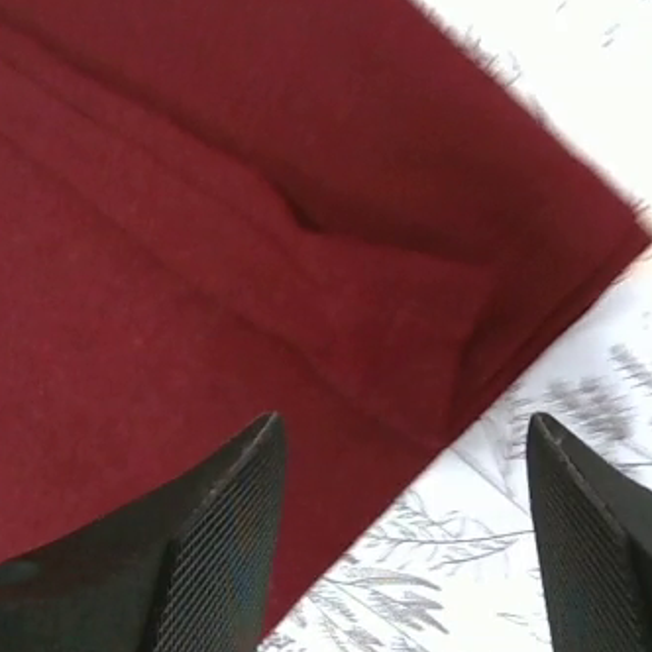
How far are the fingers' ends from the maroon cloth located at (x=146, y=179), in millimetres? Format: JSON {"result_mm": 110}
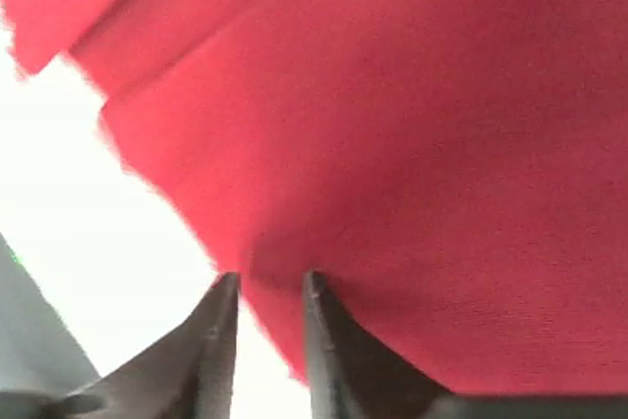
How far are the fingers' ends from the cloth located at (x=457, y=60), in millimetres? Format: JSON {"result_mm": 71}
